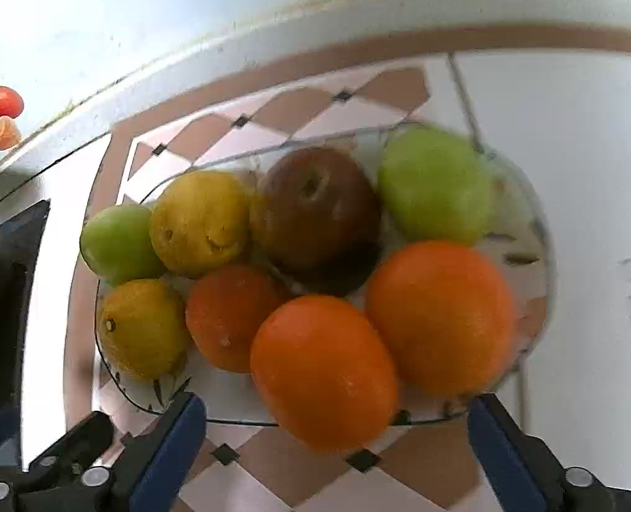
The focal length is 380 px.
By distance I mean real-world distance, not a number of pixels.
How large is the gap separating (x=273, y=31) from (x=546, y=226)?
0.820 feet

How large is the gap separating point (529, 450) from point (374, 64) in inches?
11.04

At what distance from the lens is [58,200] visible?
360 millimetres

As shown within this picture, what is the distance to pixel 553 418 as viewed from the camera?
6.09 inches

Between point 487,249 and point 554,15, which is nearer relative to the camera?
point 487,249

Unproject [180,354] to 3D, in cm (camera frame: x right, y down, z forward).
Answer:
(-7.8, 5.5, 20.6)

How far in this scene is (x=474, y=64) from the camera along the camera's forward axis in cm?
24.5

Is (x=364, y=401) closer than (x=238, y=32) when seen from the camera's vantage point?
Yes

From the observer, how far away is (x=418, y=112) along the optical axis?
243 millimetres

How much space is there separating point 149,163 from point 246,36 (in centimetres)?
13.7

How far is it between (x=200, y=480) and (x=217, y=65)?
1.072 feet

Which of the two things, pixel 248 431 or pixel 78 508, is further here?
pixel 248 431

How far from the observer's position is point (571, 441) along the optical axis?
14.6 centimetres

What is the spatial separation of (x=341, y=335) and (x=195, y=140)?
0.241m

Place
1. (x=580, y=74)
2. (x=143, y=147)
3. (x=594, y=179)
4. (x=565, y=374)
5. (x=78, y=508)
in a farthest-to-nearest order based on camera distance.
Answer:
(x=143, y=147) → (x=580, y=74) → (x=594, y=179) → (x=565, y=374) → (x=78, y=508)

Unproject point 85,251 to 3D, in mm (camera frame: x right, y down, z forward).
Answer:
(-143, -6, 209)

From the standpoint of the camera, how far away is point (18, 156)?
0.371 metres

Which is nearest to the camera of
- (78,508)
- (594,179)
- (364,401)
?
(78,508)

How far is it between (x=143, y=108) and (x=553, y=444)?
1.416 ft

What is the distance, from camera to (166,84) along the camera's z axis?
31.9 cm

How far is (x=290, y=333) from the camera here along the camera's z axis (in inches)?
5.19

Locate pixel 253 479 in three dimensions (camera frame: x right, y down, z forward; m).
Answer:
(-0.037, 0.127, 0.192)

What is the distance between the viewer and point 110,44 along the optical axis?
274 mm
